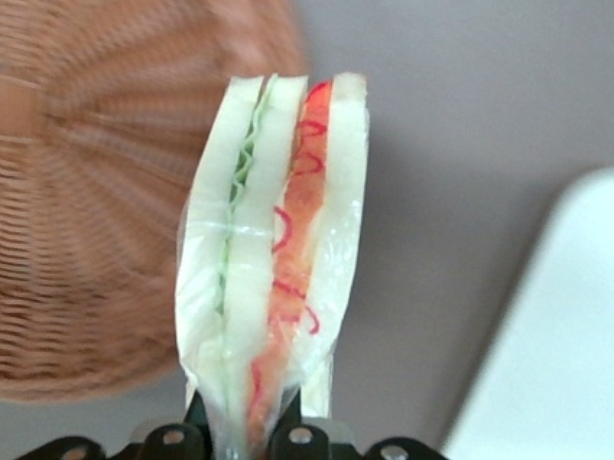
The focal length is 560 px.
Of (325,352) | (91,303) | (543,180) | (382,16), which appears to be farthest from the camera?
(91,303)

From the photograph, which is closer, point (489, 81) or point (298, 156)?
point (298, 156)

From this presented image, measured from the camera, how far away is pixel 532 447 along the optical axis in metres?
0.34

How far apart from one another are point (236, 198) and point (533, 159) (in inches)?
7.67

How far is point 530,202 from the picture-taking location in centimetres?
29.7

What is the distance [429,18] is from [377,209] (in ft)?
0.33

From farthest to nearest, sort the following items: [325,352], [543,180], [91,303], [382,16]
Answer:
[91,303], [543,180], [382,16], [325,352]

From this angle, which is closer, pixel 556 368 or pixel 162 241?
pixel 162 241

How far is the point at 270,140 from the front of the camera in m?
0.16

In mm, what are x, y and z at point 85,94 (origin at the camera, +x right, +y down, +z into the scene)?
(-112, -69, 279)

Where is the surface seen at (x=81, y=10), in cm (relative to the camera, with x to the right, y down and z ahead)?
(-11.0, -10.7, 26.7)

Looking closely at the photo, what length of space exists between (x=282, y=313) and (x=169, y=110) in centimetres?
17.1

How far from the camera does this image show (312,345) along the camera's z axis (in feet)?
0.47

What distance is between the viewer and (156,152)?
0.29 metres

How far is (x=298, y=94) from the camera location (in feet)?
0.56

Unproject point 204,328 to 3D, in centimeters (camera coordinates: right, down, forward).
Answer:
(-2.6, 2.4, 14.1)

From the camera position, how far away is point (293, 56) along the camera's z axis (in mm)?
224

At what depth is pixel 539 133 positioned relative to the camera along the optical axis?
0.29 meters

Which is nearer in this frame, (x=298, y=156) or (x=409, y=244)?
(x=298, y=156)

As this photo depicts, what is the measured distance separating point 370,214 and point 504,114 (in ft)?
0.28

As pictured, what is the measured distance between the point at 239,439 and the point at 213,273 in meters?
0.04

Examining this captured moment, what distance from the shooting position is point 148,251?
0.30m

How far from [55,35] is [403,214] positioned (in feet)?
0.66
